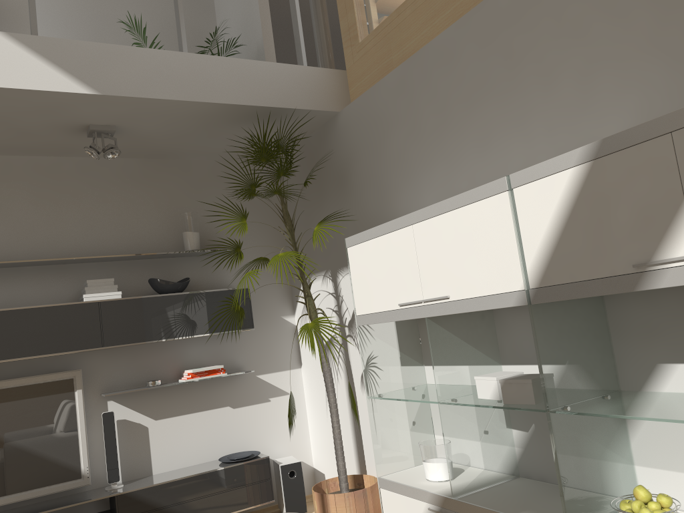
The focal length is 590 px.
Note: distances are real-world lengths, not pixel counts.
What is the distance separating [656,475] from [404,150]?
2.00 meters

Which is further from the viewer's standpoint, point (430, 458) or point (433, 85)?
point (433, 85)

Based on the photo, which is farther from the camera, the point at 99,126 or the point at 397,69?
the point at 99,126

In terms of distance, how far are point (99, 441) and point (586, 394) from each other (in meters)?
3.13

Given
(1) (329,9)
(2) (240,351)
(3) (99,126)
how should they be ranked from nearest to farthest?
(3) (99,126) → (2) (240,351) → (1) (329,9)

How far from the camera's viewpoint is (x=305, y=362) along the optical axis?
4.63 m

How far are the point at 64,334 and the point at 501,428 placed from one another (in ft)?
8.64

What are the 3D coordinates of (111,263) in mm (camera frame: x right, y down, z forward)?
(-1607, 49, 4137)

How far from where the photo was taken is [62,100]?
3.21 m

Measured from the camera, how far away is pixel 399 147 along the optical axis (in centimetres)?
339

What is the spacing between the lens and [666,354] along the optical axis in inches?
82.5

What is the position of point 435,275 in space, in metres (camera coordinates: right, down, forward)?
(0.40, 0.08, 2.56)

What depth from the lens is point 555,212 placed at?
1.99 m

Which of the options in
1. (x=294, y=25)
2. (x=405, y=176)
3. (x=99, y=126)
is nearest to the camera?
(x=405, y=176)

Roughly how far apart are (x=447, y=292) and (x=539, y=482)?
957mm

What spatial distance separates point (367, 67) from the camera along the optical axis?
382 cm

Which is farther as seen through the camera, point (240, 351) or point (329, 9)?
point (329, 9)

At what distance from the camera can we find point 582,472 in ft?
6.84

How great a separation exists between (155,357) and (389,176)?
82.8 inches

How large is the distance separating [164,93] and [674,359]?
285 centimetres

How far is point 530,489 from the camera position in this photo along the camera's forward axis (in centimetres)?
254

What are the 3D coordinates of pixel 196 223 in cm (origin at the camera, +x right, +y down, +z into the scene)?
(-106, -24, 432)

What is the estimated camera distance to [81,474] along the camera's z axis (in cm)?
375
